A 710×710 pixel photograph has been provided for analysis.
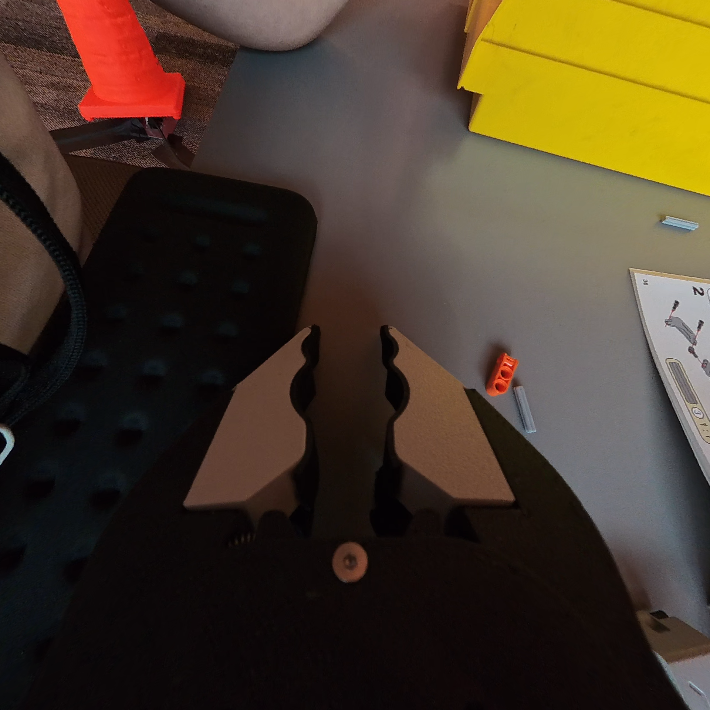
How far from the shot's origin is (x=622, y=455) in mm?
153

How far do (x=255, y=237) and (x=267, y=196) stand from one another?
2.7cm

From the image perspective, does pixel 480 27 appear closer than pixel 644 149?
Yes

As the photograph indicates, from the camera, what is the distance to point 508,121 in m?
0.198

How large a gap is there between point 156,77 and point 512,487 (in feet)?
4.759

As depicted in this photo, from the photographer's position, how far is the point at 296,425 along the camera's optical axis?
82 millimetres

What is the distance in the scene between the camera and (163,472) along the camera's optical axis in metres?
0.069

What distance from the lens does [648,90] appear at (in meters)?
0.166

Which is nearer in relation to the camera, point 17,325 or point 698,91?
point 17,325

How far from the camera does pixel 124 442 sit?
112mm

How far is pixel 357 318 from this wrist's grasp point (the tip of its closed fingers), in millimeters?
11

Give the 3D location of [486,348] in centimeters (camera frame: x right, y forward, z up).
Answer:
(7.2, 16.3, 0.4)

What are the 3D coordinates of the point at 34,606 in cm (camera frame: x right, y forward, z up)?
(-10.2, 9.5, -8.1)

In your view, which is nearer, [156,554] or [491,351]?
[156,554]

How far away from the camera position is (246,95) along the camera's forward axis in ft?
0.660

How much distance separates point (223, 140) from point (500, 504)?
0.779ft

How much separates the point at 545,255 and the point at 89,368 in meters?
0.245

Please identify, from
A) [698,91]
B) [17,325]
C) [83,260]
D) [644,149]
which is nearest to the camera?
[17,325]

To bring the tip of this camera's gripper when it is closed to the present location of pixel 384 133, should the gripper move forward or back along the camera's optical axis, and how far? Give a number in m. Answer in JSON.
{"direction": "forward", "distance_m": 0.051}

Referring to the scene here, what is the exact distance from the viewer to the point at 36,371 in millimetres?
117

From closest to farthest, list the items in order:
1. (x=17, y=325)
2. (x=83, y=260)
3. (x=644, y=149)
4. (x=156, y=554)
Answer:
(x=156, y=554) → (x=17, y=325) → (x=83, y=260) → (x=644, y=149)

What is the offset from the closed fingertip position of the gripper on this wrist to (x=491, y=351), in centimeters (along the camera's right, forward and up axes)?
(7.6, 1.0, -1.1)

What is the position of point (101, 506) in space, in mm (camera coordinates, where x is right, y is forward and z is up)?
(-90, 105, -54)

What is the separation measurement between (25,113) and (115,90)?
4.086ft

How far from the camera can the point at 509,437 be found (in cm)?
7.8

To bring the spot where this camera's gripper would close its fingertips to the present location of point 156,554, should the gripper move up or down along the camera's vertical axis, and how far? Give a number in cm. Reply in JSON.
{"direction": "down", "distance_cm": 5.0}

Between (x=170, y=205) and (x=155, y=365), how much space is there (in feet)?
0.276
